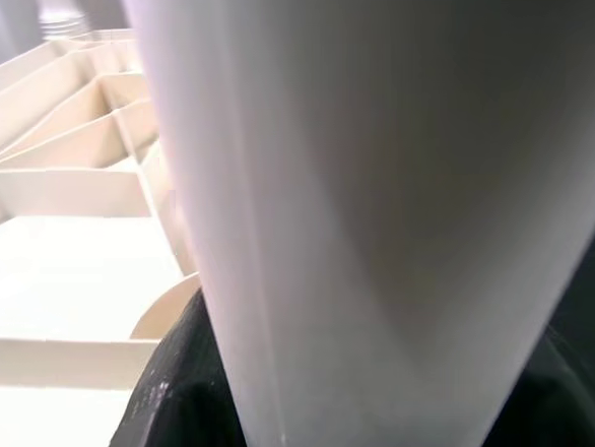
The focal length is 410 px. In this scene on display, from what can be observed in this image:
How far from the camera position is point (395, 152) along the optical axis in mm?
42

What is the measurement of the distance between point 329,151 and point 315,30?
1.2cm

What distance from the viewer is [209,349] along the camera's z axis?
0.202 feet

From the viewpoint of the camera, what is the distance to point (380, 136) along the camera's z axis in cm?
4.1

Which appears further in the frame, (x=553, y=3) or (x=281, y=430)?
(x=281, y=430)

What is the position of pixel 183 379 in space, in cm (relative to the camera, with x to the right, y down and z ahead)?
(-1.6, 2.2, 5.8)

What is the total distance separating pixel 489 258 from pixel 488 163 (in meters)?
0.013

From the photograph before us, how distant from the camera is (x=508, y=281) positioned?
0.053m

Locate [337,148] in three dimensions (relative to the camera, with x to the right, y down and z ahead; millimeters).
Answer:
(4, -8, 42)

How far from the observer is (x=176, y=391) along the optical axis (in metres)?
0.056

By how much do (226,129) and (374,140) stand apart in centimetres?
1.6

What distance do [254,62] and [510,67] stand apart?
2.4 cm

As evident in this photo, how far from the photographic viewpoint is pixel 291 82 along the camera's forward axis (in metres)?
0.040

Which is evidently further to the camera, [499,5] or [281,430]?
[281,430]

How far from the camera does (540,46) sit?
37 mm

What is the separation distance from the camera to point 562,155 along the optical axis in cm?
4.5

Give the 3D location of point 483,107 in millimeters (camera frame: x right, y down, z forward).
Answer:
(18, -11, 40)

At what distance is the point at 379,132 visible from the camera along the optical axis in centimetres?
4.1
